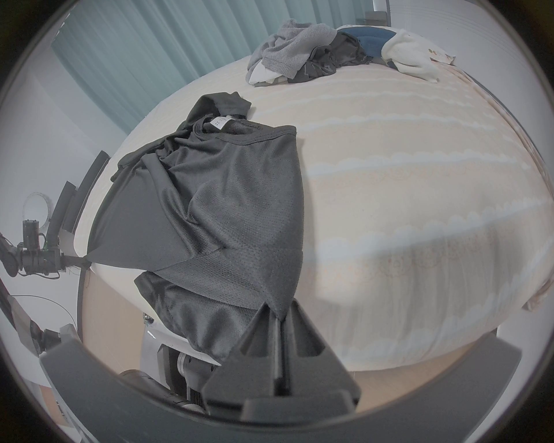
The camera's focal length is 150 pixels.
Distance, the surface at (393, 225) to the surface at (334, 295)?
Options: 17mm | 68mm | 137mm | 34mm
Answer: 68mm
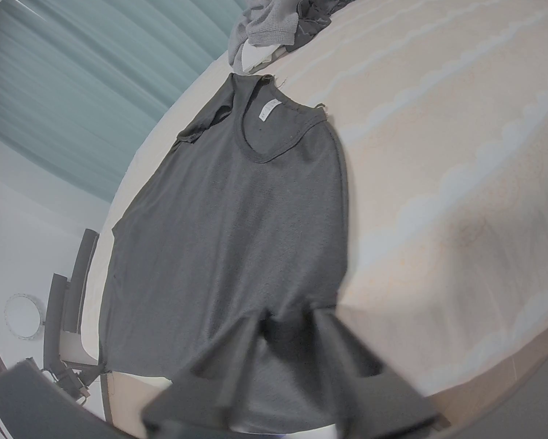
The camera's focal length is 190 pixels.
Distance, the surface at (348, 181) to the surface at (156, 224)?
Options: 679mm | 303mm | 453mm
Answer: 303mm
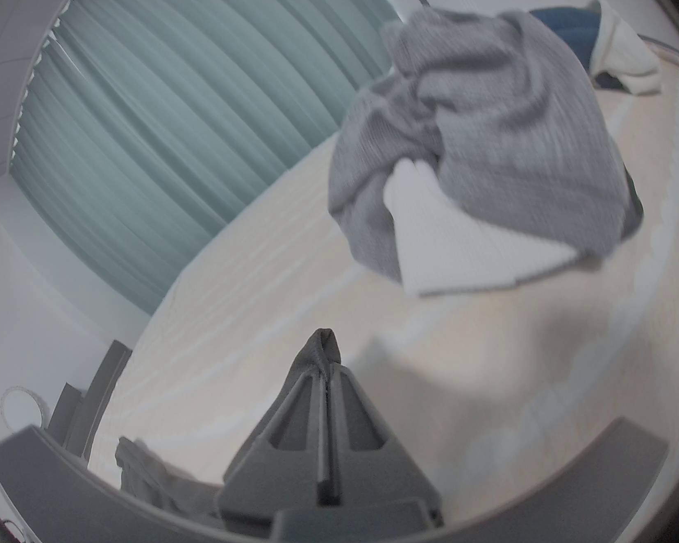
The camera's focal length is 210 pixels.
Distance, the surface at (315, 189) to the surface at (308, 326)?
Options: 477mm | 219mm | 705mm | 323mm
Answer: 323mm
